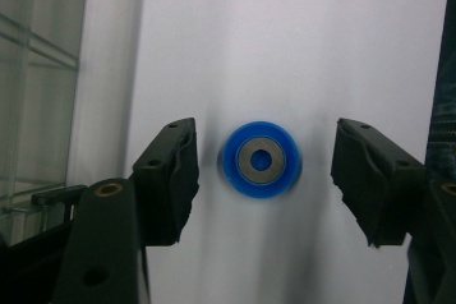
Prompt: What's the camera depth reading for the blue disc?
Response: Roughly 111mm.

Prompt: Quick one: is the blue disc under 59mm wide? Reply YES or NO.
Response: YES.

